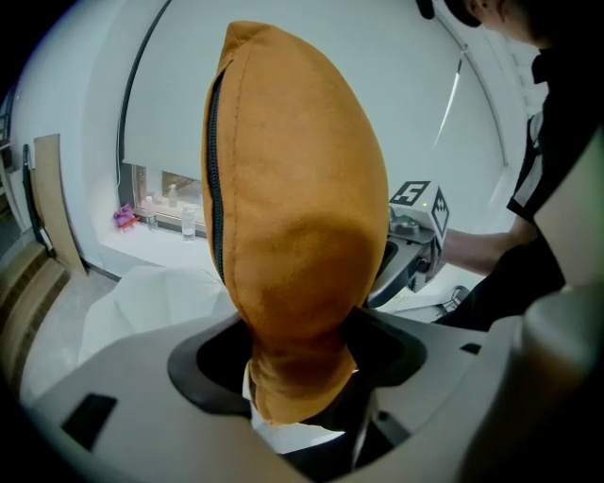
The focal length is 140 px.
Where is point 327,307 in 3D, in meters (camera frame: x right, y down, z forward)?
(0.013, 0.033, 0.067)

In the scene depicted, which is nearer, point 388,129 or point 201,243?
point 388,129

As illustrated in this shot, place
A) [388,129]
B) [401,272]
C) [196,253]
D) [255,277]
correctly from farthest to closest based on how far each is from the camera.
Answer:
[196,253]
[388,129]
[401,272]
[255,277]

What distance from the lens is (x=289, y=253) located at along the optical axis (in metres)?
0.06

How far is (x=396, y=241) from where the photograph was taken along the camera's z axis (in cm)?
16.0

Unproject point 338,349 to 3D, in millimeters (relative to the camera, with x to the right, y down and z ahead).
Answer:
(23, 69, 76)

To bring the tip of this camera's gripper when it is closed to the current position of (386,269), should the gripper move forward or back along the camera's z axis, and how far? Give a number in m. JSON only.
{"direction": "forward", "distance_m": 0.026}

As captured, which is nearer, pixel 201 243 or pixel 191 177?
pixel 191 177

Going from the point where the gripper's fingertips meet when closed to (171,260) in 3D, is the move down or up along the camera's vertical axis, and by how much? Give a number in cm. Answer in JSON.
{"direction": "down", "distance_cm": 5.3}

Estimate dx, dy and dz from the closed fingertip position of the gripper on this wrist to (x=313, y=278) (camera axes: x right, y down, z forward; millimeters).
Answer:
(-3, -37, -48)

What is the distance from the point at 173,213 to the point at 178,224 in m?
0.15

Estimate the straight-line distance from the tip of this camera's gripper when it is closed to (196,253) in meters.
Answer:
0.87

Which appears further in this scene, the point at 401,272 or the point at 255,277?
the point at 401,272

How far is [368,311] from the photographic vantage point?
0.221 feet

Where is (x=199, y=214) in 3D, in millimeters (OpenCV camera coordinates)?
(-731, -188, 877)

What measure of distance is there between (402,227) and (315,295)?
0.17m

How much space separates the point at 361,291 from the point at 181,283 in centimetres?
69.6

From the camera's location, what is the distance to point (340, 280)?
0.07 meters

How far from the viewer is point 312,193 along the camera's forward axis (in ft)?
0.18

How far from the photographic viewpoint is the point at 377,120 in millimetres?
519

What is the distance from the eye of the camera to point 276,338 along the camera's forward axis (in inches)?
2.58

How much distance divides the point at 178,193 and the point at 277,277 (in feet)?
4.05

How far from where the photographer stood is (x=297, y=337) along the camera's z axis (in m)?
0.07

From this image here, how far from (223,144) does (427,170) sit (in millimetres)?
1094

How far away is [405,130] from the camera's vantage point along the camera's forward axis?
54.4cm

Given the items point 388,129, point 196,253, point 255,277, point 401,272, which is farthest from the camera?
point 196,253
